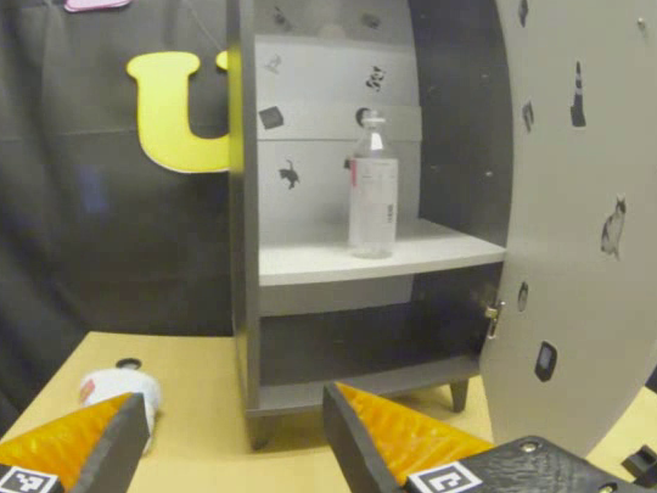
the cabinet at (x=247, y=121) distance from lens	0.364 m
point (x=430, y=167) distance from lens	0.730 m
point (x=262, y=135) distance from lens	0.665 m
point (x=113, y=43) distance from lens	0.679 m
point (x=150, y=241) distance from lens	0.807 m
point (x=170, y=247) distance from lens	0.826 m
